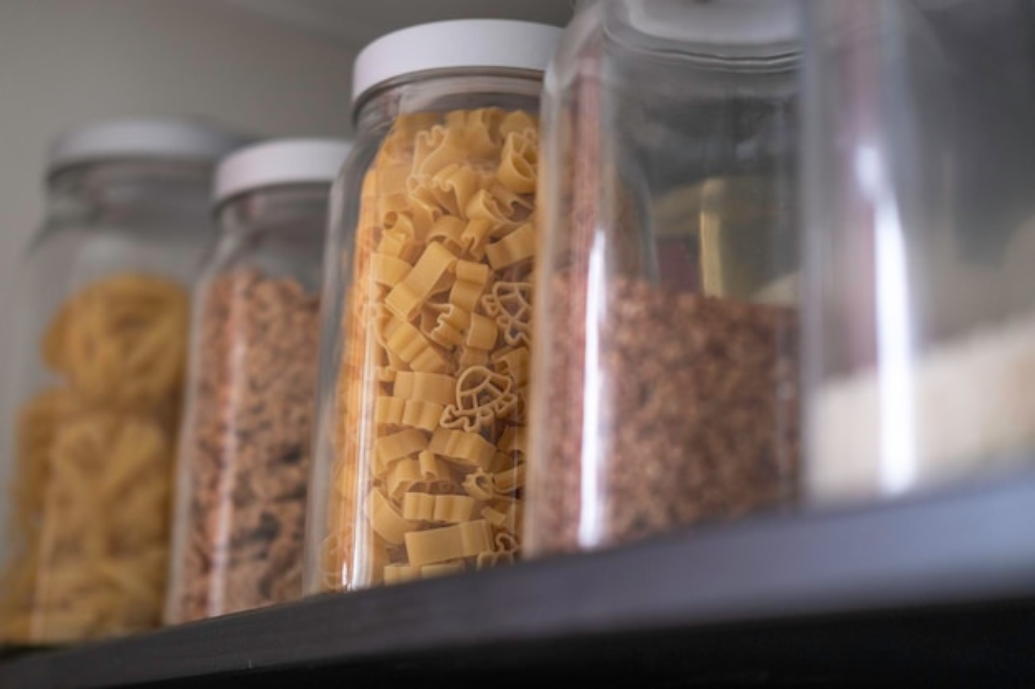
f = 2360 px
real length of the clear glass jar located at (x=430, y=308) - 23.5cm
real length of the white jar lid located at (x=455, y=50) - 9.0cm
viewer distance to the white jar lid located at (x=455, y=50) - 102.8cm
estimated depth of the clear glass jar located at (x=430, y=308) - 97.5cm
